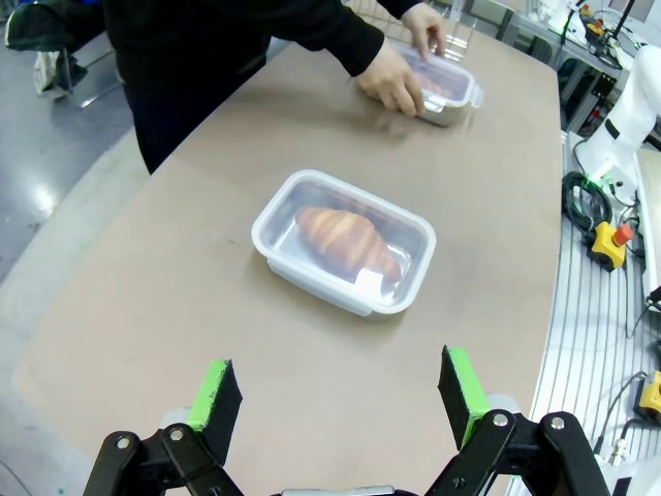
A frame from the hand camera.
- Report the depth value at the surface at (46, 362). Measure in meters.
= 0.350
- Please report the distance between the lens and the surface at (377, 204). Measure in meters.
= 0.464
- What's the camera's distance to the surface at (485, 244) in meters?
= 0.517
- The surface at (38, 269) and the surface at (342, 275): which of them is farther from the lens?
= surface at (38, 269)
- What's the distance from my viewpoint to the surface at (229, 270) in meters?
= 0.444
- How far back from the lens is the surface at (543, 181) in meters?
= 0.607
